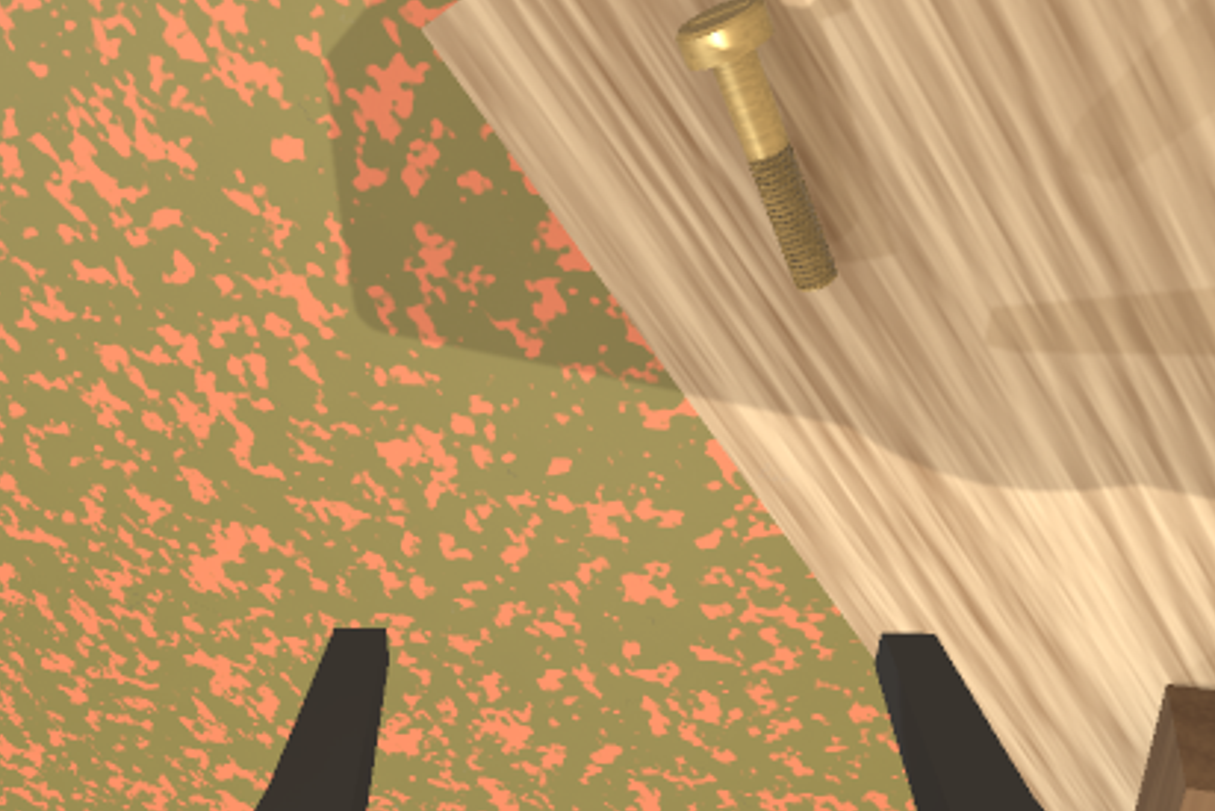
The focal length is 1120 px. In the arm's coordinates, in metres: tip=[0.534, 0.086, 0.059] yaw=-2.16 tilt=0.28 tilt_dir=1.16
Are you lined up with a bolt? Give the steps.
Bolt: at (759, 128)
Going straight down, the gripper lands at: (711, 378)
Gap right in the image: about 0.002 m
Gap up in the image: about 0.045 m
Image right, in the arm's axes = (cos(yaw), sin(yaw)) = (cos(-2.16), sin(-2.16)) = (-0.556, -0.831)
Image up, in the arm's axes = (-sin(yaw), cos(yaw)) = (0.831, -0.556)
Move = gap right * image right + gap up * image up = 0.002 * (-0.556, -0.831) + 0.045 * (0.831, -0.556) = (0.036, -0.027) m
Target = tip + move = (0.534, 0.086) + (0.036, -0.027) = (0.570, 0.059) m
Distance to move = sqrt(0.036^2 + (-0.027)^2) = 0.045 m
Lined up (within 0.02 m)? 0.045 >= 0.02, so no
